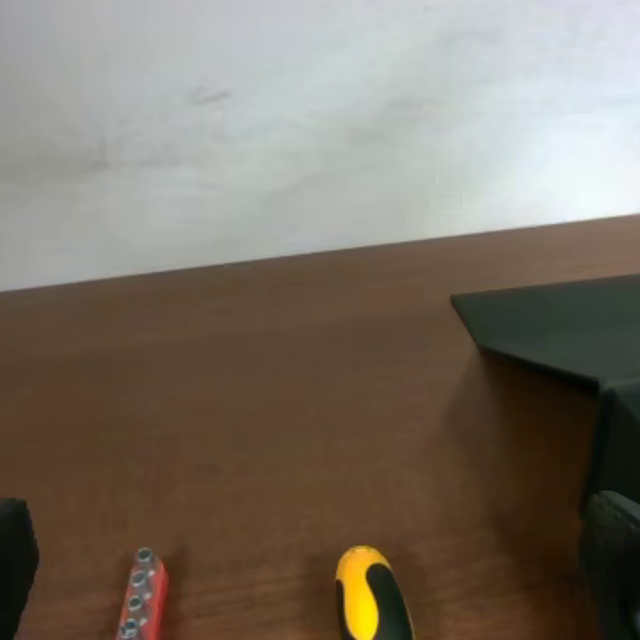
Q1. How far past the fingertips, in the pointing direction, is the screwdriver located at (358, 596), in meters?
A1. 0.095

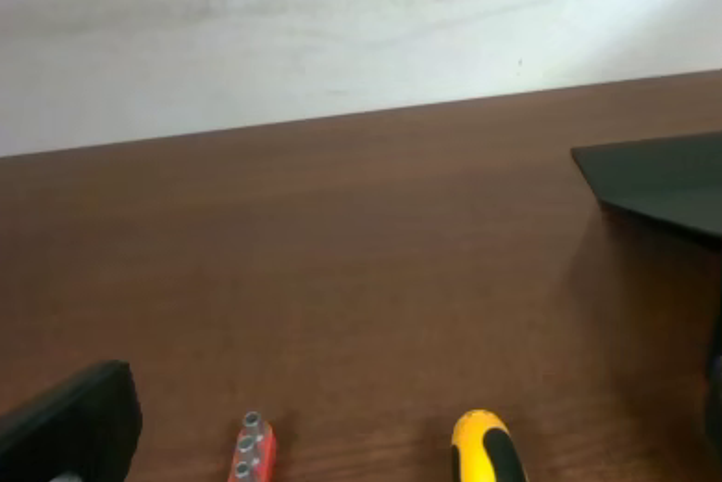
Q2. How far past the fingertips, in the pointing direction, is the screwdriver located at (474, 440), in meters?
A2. 0.105

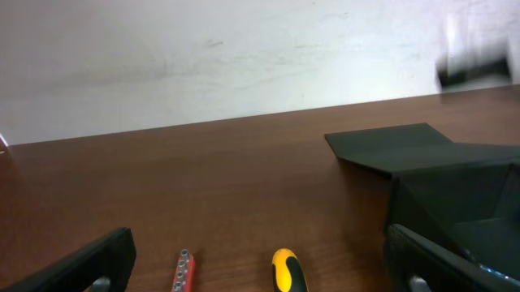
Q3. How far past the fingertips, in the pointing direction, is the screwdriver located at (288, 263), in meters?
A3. 0.102

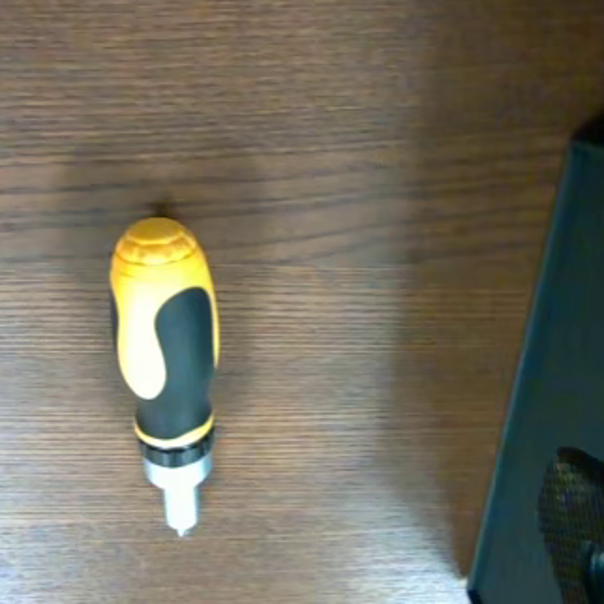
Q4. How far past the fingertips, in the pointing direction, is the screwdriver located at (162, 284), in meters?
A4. 0.069

